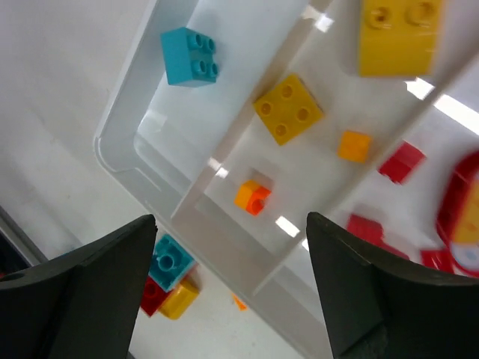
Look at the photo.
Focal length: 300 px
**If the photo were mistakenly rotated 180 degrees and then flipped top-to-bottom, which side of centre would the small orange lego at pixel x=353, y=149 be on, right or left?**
left

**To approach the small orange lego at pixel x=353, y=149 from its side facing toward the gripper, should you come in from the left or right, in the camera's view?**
left

